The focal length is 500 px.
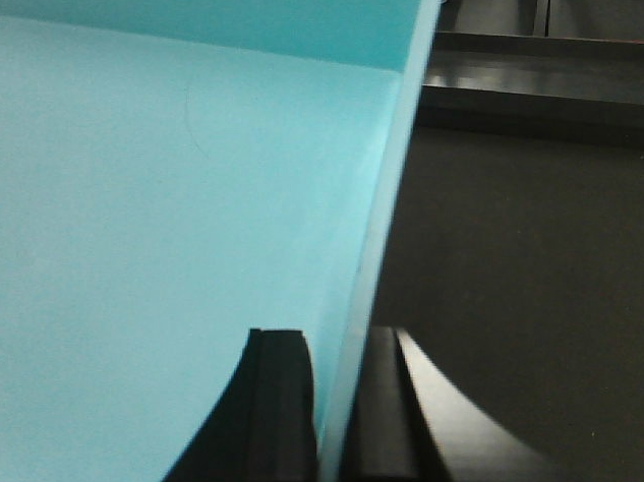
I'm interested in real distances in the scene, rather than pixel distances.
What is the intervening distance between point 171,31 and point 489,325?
18.64 inches

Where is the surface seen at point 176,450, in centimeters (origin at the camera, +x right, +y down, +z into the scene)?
(-4.8, 6.9, 16.9)

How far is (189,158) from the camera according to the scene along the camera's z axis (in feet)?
0.69

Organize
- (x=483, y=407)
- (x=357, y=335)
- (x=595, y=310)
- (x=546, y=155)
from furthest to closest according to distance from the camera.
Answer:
(x=546, y=155) → (x=595, y=310) → (x=483, y=407) → (x=357, y=335)

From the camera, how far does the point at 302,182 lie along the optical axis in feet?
0.66

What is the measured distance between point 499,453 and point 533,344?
20.57 inches

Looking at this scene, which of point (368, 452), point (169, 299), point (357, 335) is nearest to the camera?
point (368, 452)

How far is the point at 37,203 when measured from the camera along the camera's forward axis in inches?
8.22

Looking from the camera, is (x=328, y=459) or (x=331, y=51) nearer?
(x=328, y=459)

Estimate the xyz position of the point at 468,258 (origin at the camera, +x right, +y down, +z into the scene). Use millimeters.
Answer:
(186, 23, 644)

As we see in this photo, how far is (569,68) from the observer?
904mm

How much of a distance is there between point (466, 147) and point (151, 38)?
669 millimetres

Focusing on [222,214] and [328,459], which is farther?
[222,214]

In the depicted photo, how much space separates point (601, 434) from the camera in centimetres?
47.6

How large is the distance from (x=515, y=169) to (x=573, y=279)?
0.719ft

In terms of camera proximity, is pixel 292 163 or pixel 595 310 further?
pixel 595 310

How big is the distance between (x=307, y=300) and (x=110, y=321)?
0.247ft

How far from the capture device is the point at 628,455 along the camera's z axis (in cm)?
46.0

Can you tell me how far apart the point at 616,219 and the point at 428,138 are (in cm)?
30.7

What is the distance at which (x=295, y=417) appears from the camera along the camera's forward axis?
85 millimetres

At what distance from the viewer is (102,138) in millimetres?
213

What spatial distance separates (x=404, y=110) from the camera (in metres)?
0.13

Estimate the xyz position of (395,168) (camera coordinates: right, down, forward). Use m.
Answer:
(0.018, -0.018, 0.126)
